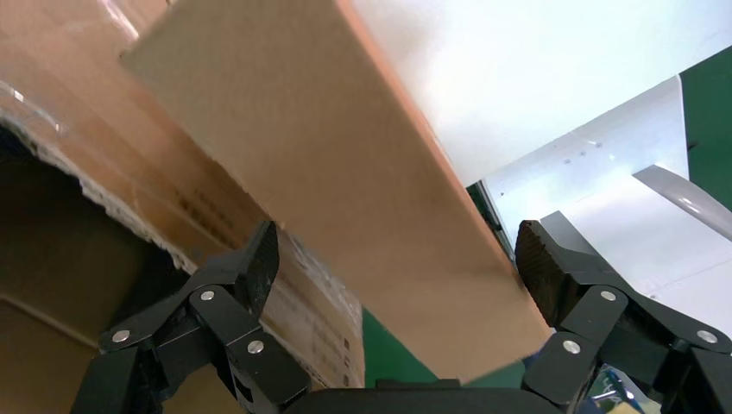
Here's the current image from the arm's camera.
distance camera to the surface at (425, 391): 0.074 m
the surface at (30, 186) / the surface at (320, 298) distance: 0.361 m
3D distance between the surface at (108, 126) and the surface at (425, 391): 0.164 m
